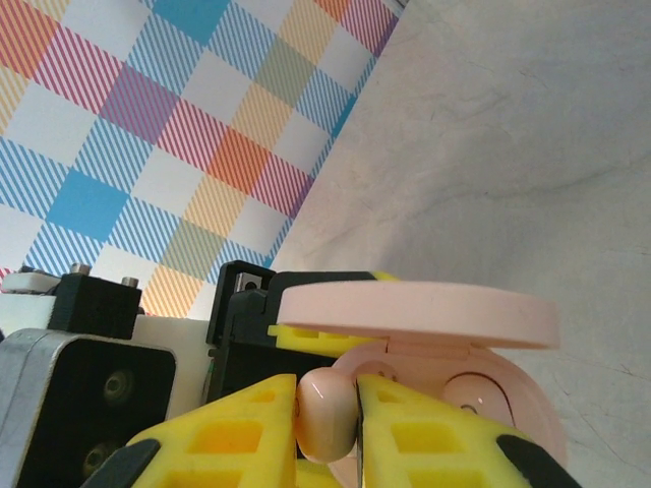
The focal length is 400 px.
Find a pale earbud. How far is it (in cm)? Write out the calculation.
Pixel: (327, 393)
Edges: (326, 368), (326, 463)
Size in pixels = 463 - 368 = 95 px
Real size ≈ 2.0 cm
Distance from the camera = focal length × real size / size in pixels = 400 × 2.0 / 95 = 8.4 cm
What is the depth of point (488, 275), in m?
0.35
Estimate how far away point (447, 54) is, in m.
0.54
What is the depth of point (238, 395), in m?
0.08
